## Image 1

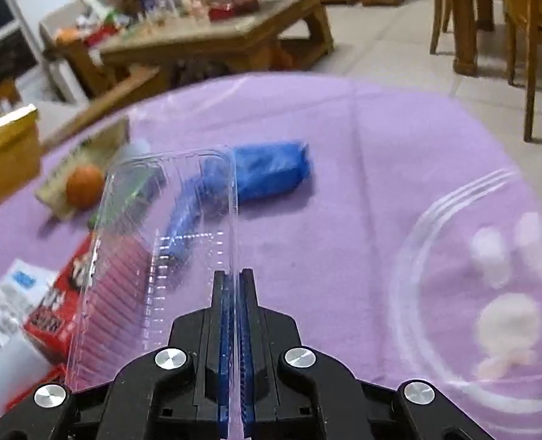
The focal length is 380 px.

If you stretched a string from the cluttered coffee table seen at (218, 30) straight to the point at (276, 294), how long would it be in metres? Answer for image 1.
1.77
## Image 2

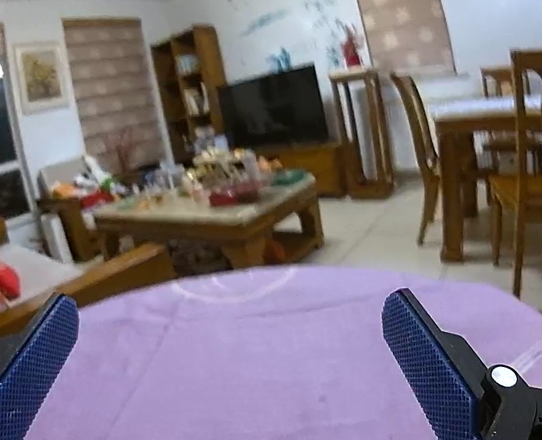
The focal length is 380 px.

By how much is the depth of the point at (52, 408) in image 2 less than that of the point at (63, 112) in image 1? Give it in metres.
1.58
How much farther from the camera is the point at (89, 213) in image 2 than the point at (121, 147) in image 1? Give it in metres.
2.52
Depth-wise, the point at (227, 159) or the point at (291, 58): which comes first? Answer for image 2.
point at (227, 159)
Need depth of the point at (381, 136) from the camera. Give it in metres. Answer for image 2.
3.31
